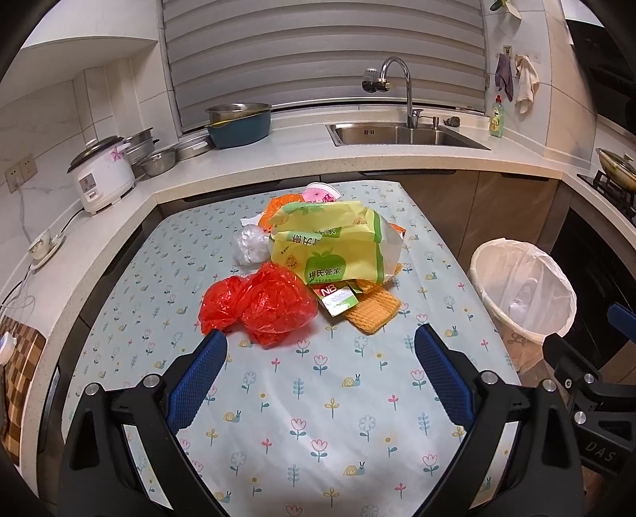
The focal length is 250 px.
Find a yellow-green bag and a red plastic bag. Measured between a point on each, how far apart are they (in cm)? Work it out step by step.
Yellow-green bag: pixel (325, 243), depth ≈ 27.2 cm
Red plastic bag: pixel (272, 302), depth ≈ 25.5 cm
Difference across the image ≈ 8.5 cm
Depth difference = 27.2 − 25.5 = 1.7 cm
Distance = √(difference across the image² + depth difference²) = √(8.5² + 1.7²) = 8.7 cm
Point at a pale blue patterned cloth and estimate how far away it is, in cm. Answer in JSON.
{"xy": [332, 420], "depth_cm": 20.3}
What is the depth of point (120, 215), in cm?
52.2
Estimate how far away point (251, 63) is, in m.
0.832
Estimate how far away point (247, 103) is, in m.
0.881
